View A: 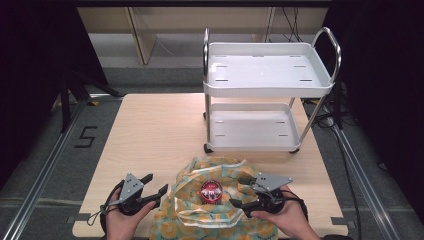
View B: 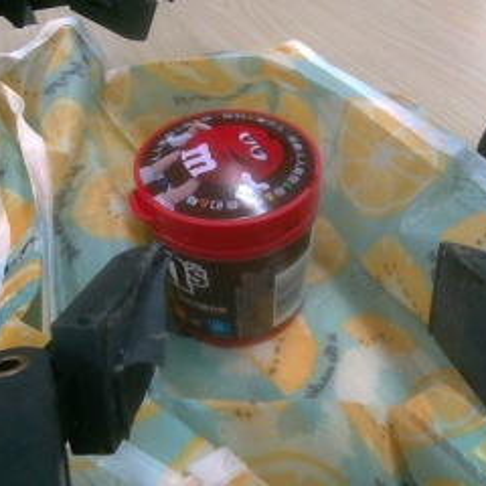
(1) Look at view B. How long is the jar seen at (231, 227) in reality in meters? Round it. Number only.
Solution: 0.09
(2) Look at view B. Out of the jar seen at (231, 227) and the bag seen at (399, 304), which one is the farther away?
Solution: bag
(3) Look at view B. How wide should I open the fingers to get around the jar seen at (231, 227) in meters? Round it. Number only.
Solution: 0.06
